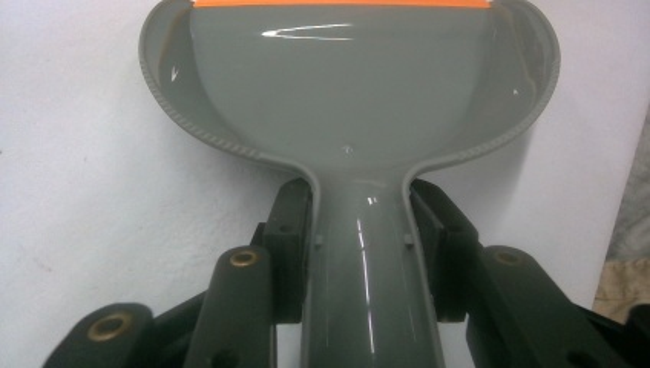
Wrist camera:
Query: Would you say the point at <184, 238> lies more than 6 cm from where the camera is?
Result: Yes
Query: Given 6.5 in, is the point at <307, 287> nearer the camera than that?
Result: Yes
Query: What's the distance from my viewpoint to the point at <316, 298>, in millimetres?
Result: Around 79 mm
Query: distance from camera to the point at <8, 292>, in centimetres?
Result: Around 13.7 cm
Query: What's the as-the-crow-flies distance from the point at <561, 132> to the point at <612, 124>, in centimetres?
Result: Around 3.1 cm
